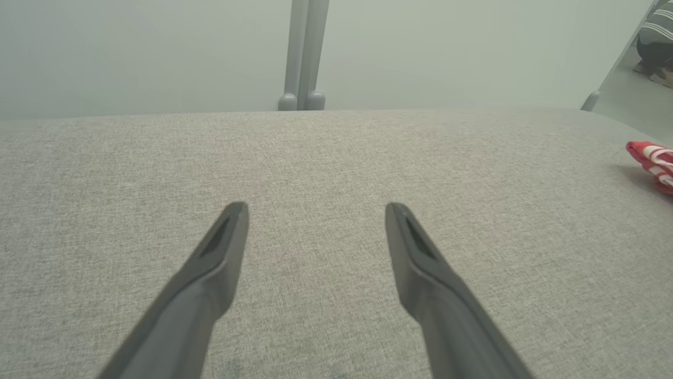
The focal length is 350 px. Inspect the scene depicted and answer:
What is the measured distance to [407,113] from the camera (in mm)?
413

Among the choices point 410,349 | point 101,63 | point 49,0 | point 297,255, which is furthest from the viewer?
point 101,63

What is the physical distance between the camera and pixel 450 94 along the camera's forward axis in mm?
853

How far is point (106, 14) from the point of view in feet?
1.510

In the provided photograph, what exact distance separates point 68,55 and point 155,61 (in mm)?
121

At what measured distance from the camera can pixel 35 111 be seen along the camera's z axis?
1.600 feet

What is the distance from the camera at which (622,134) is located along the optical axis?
1.601 ft

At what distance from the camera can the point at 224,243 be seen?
8.9cm

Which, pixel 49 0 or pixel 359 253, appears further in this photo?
pixel 49 0

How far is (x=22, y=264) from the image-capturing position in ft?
0.493

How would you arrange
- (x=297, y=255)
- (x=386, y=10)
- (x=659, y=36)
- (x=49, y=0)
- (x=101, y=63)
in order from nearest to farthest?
(x=297, y=255) → (x=49, y=0) → (x=101, y=63) → (x=386, y=10) → (x=659, y=36)

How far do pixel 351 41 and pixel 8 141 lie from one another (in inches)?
22.63

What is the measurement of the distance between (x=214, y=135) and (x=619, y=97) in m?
2.446

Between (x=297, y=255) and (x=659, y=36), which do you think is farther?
(x=659, y=36)

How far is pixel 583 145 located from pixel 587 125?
8.6cm

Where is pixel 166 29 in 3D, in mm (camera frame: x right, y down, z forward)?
(-263, -248, 509)

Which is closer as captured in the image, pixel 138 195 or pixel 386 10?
pixel 138 195

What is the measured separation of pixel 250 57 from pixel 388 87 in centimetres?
31.7

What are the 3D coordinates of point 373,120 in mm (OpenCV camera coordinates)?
(39, -73, 370)

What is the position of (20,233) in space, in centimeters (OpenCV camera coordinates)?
(-16.7, 2.3, 16.3)

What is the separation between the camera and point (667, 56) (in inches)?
92.18

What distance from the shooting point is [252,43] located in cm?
58.0

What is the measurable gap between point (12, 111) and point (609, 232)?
75.4cm
